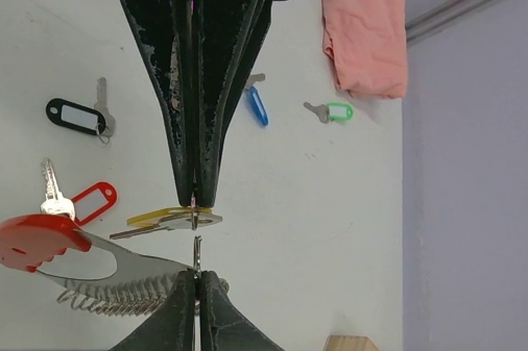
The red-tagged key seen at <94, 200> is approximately 0.022 metres in width.
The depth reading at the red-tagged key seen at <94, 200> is 0.323 metres.
